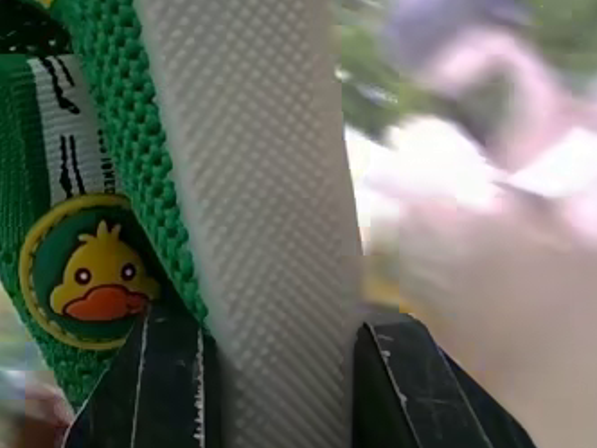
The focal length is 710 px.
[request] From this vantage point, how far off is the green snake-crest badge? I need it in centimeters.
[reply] not in this picture
